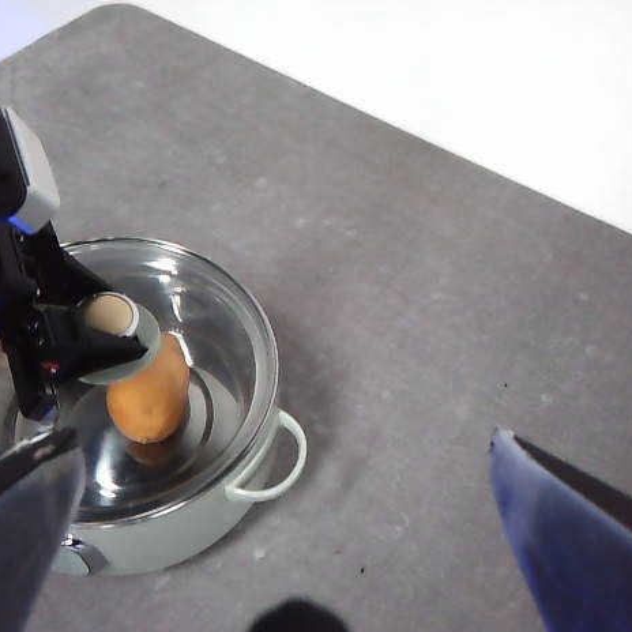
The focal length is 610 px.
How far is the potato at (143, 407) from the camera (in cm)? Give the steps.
Physical size ~ 7.3 cm
Endpoints: (119, 431), (187, 366)
Apparent size = sqrt((187 - 119)**2 + (431 - 366)**2) = 94 px
Depth = focal length * physical size / apparent size = 610 * 7.3 / 94 = 47.4 cm
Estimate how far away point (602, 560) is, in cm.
9.4
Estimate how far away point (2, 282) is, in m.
0.336
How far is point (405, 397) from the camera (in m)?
0.603
